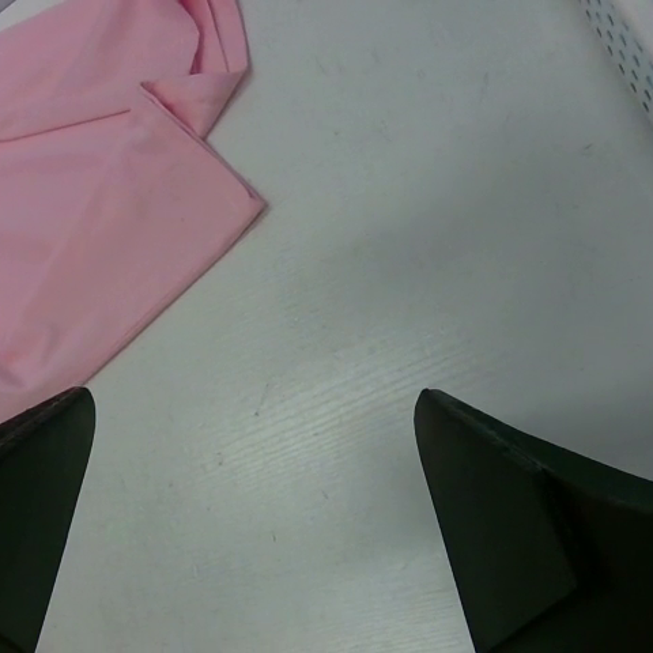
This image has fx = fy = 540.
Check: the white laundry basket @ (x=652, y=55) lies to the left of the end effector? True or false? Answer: false
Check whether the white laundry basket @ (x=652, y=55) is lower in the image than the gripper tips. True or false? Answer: false
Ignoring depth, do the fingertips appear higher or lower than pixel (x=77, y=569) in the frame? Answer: higher
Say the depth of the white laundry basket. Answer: 0.211 metres
